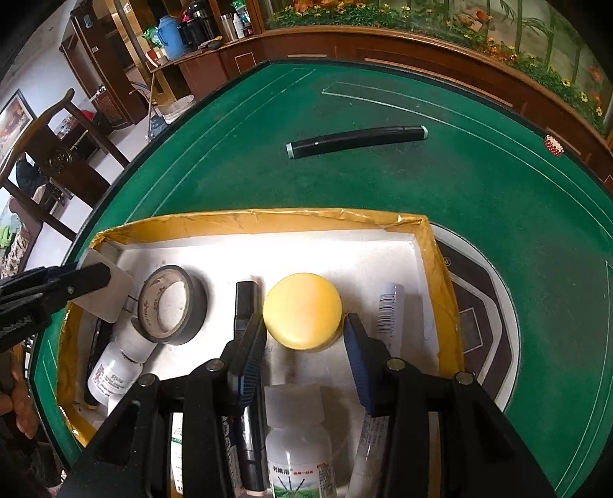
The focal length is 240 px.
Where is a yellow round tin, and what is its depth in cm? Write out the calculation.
Pixel: (302, 310)
Endpoints: (263, 312), (343, 312)
Apparent size = 343 − 263 = 80 px
True size ≈ 3.8 cm
Distance = focal length × true size ÷ apparent size = 240 × 3.8 ÷ 80 = 11.4 cm
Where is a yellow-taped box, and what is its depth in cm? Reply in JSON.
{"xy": [245, 220], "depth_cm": 14.4}
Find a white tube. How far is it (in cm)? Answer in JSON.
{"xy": [390, 316], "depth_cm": 12.5}
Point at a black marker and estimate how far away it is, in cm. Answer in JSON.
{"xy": [245, 302], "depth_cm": 13.9}
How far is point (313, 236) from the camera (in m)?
0.151
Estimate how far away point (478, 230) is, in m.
0.151
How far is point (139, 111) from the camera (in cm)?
230.1
